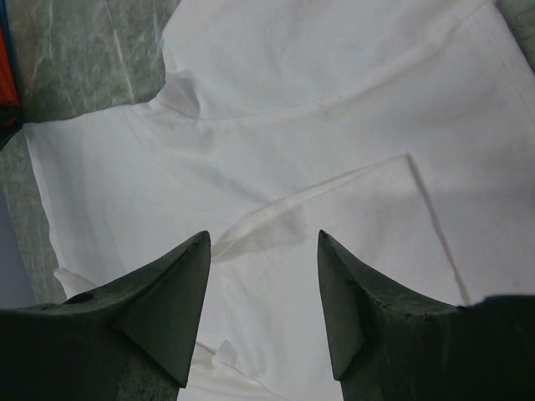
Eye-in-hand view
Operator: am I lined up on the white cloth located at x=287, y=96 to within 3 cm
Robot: yes
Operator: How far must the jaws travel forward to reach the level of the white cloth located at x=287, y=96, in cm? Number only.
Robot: 12.2
